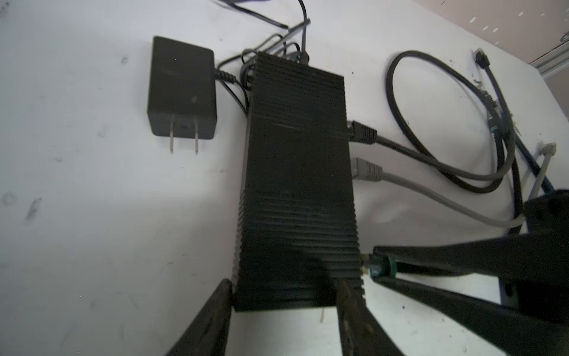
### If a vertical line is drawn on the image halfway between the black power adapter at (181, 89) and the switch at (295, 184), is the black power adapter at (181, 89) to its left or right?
left

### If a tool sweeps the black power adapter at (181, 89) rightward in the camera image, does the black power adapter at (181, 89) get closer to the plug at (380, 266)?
yes

